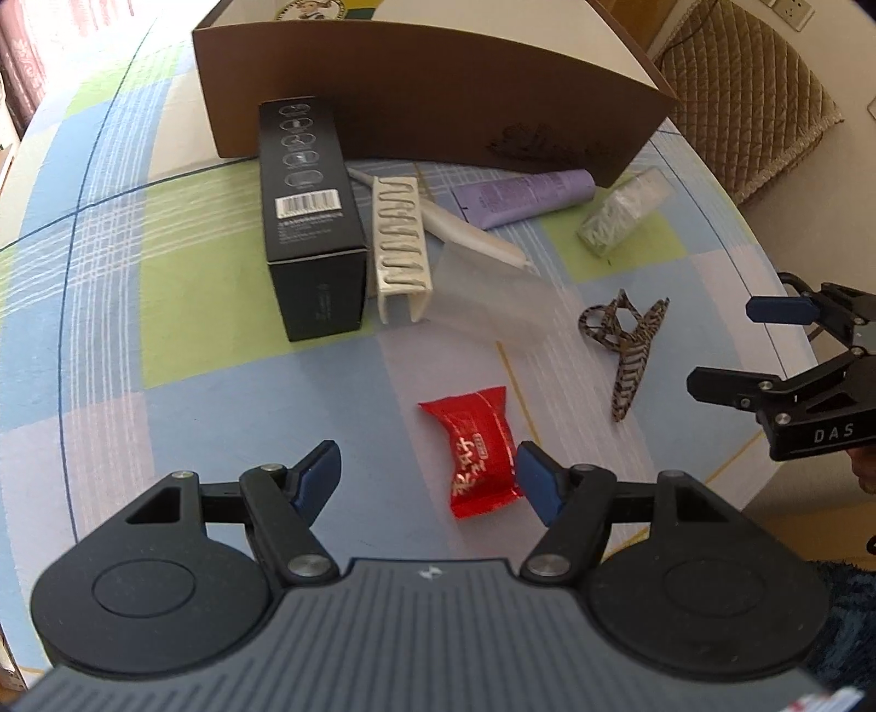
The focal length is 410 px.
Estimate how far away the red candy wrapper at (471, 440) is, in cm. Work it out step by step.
True size ~ 6.4 cm
Edges: (461, 394), (487, 513)
Size in pixels = sqrt((487 - 461)**2 + (513 - 394)**2) = 122 px
Distance from the camera = focal length * true size / size in pixels = 410 * 6.4 / 122 = 21.5 cm
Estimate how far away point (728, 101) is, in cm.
57.1
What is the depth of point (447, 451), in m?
0.221
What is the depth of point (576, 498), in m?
0.082
